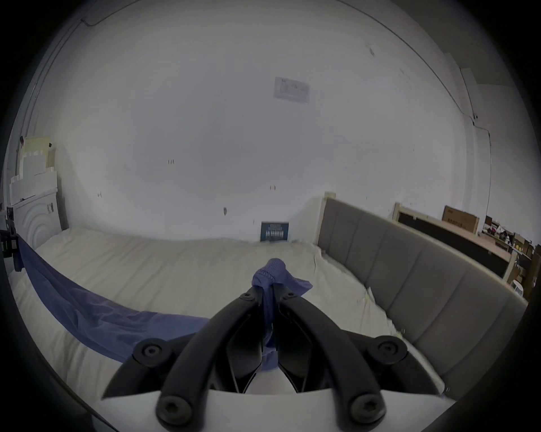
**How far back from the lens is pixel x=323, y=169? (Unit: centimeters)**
In camera coordinates, pixel x=323, y=169 has a depth of 95.8 centimeters.

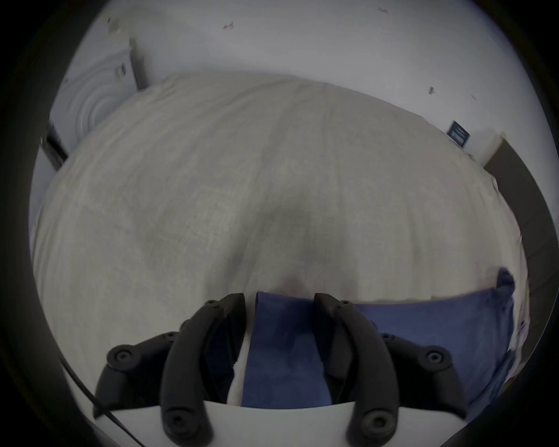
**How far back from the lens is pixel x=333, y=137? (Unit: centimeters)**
In camera coordinates, pixel x=333, y=137 has a depth of 21.5 centimeters.

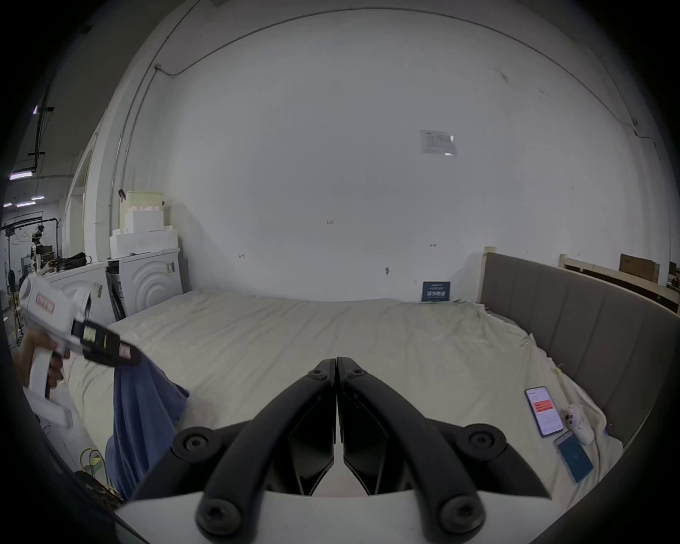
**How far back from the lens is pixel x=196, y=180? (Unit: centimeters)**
In camera coordinates, pixel x=196, y=180 has a depth of 125.5 centimeters.

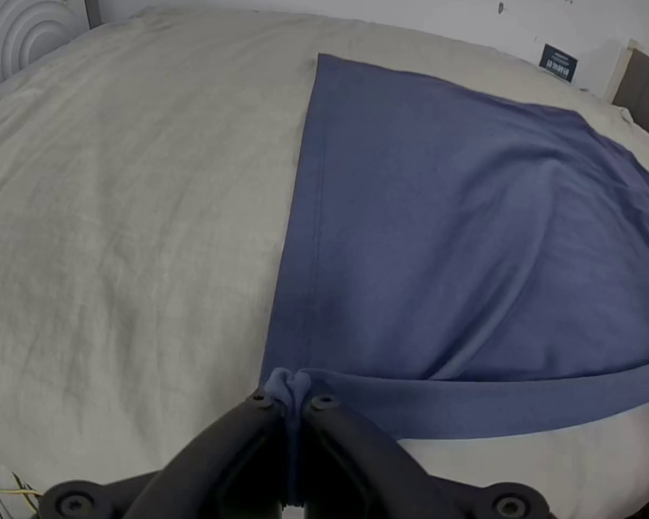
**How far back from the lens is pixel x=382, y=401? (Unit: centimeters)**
In camera coordinates, pixel x=382, y=401 has a depth of 12.8 centimeters.

